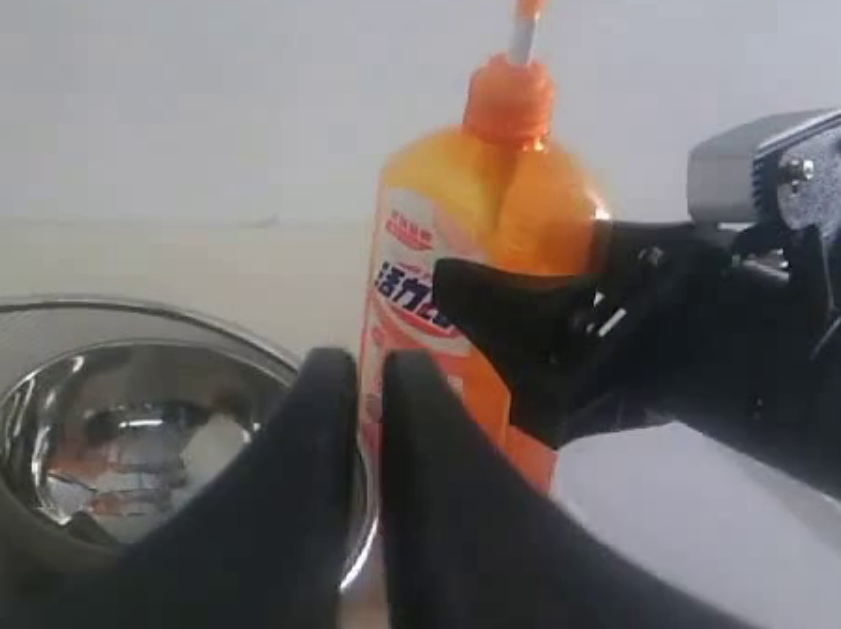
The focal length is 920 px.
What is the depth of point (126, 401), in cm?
37.6
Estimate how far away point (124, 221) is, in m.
0.67
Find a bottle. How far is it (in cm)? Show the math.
Location: (486, 191)
Edges: (381, 181), (592, 226)
Size in the image = sqrt((592 - 381)^2 + (226 - 181)^2) = 216 px
Actual size ≈ 8.3 cm
Distance from the camera = focal length * actual size / size in the image = 920 * 8.3 / 216 = 35.4 cm
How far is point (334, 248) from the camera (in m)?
0.73
